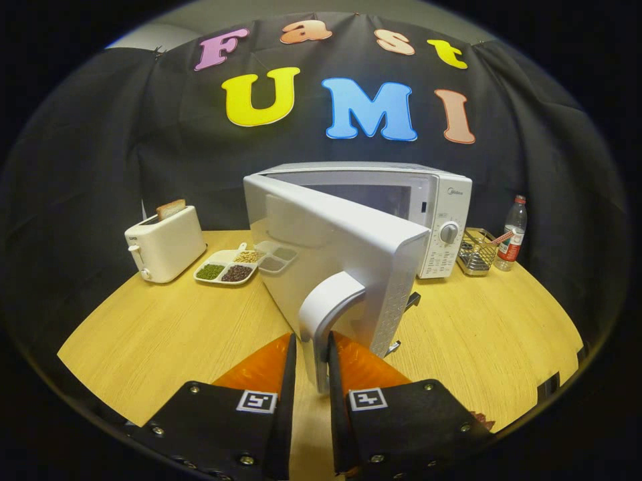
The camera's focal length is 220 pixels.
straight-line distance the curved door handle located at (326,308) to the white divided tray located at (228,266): 44.4 centimetres
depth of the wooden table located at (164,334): 27.5 centimetres
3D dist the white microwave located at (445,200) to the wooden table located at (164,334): 55.8 centimetres
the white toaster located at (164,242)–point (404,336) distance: 53.5 centimetres
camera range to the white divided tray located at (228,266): 49.6 centimetres
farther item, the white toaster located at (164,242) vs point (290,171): the white toaster located at (164,242)
